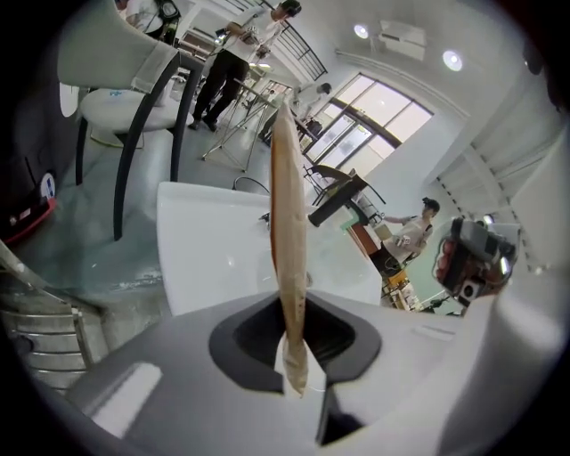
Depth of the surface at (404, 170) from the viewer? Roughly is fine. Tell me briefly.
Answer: Estimated at 2.7m.
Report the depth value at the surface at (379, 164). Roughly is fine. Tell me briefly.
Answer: Around 3.1m.
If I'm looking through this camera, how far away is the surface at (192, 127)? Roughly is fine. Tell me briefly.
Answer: 1.1m from the camera.
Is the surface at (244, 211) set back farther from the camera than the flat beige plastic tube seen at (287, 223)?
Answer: Yes
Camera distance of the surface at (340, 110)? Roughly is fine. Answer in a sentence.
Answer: I'd estimate 3.8m.
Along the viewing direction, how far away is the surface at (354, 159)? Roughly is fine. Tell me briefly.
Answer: Looks like 3.8m.
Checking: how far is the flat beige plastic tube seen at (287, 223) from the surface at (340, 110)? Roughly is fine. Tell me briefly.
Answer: ~5.8m
